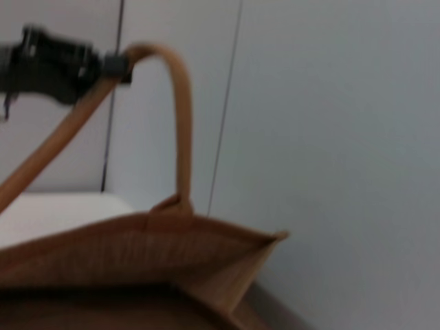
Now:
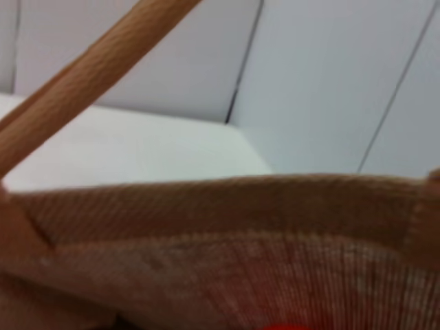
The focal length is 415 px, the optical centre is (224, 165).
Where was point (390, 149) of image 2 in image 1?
[225, 181]
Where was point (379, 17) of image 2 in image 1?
[199, 88]
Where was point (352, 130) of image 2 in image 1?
[198, 175]
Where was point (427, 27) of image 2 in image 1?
[229, 90]
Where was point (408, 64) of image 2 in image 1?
[223, 118]
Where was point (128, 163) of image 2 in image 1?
[0, 240]
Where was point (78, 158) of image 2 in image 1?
out of view
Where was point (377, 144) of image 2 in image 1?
[216, 180]
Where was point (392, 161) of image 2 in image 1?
[228, 190]
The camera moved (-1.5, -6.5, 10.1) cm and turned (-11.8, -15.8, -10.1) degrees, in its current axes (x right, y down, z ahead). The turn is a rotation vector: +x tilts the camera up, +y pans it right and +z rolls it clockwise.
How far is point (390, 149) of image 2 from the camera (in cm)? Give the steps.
In image 1: (225, 181)
Lens distortion: small
Corrected for the turn = (225, 181) rotated by (11.8, 15.8, 10.1) degrees = (348, 104)
Shift in y = 104 - 149 = -45 px
Pixels from centre = 104 - 165 = -61 px
Depth = (focal length × move down - pixels from centre × move ahead) / shift = (415 × (-6.5) - (-61) × 10.1) / (-45) = (-2697.5 - (-616.1)) / (-45) = -2081.4 / (-45) = 46.3 cm
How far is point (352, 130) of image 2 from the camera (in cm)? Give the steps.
In image 1: (198, 175)
Lens distortion: small
Corrected for the turn = (198, 175) rotated by (11.8, 15.8, 10.1) degrees = (321, 93)
Shift in y = 93 - 130 = -37 px
Pixels from centre = 93 - 165 = -72 px
Depth = (focal length × move down - pixels from centre × move ahead) / shift = (415 × (-6.5) - (-72) × 10.1) / (-37) = (-2697.5 - (-727.2)) / (-37) = -1970.3 / (-37) = 53.3 cm
